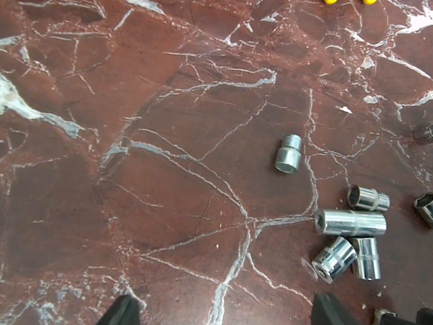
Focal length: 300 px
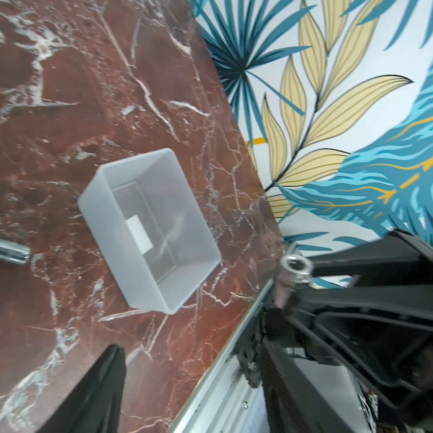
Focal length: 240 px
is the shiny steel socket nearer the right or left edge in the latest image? left
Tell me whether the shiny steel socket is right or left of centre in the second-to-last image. right
